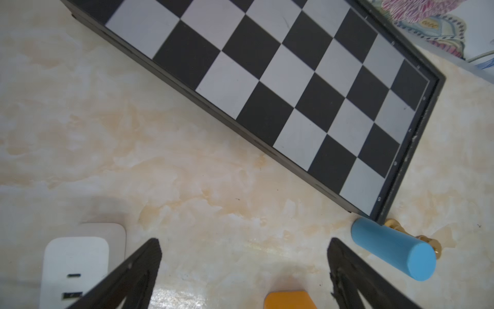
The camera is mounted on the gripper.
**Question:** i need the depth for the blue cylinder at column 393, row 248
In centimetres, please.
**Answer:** About 14.9 centimetres.

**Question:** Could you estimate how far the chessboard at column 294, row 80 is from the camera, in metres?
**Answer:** About 0.144 metres.

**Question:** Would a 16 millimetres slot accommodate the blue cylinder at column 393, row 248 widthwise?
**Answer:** No.

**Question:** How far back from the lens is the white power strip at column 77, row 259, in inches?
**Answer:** About 4.8 inches.

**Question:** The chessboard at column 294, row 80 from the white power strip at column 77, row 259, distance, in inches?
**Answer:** About 8.0 inches.

